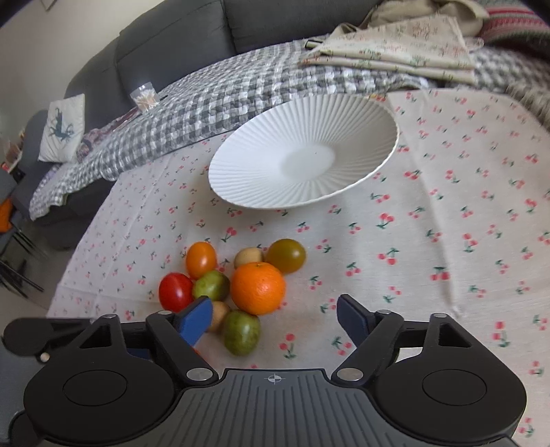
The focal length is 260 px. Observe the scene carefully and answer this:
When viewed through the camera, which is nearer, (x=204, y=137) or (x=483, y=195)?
(x=483, y=195)

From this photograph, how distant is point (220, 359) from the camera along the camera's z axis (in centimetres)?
18.2

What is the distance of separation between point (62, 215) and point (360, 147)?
108.4 centimetres

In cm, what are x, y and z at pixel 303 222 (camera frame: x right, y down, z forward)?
(2.5, -1.4, 24.1)

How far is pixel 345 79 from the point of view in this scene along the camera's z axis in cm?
33.9

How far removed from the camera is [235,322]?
174mm

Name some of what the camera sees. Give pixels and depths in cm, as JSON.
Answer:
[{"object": "dark olive tomato", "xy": [285, 255], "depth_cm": 20.0}, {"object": "grey-and-white checked blanket", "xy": [213, 89], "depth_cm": 44.5}, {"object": "green oval fruit", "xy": [241, 331], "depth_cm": 17.0}, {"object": "grey sofa", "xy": [172, 41], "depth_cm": 72.8}, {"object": "white ribbed plate", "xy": [261, 178], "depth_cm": 28.1}, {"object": "green tomato", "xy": [211, 285], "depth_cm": 20.6}]

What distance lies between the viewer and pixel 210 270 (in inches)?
8.58

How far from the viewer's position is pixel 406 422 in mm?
37

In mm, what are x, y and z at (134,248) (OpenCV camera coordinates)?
(-199, 16, 322)

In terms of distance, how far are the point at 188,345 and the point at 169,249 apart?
0.800 feet

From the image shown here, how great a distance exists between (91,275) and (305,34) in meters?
0.857

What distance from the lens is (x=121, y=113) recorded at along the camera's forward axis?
3.169ft

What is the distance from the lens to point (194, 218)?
11.95 inches

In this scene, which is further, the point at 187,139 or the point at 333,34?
the point at 333,34

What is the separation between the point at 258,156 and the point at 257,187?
0.066 meters

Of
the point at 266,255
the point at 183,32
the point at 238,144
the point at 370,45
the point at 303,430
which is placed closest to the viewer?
the point at 303,430

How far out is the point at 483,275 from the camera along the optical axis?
143 mm
